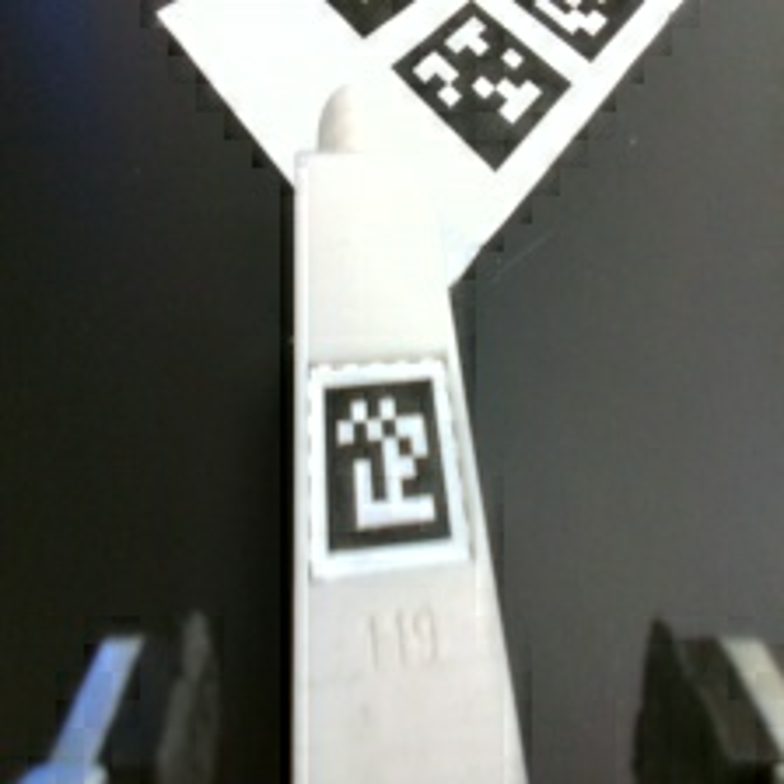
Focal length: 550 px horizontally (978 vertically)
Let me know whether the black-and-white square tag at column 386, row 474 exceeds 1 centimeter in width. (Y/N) Y
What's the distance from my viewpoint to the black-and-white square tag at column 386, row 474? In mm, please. 91
